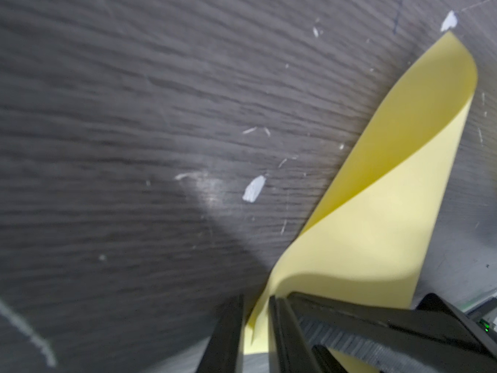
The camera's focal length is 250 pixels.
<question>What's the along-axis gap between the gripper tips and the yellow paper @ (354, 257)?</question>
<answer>0.013 metres</answer>
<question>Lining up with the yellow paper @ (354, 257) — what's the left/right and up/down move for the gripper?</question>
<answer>0.042 metres right / 0.016 metres up</answer>
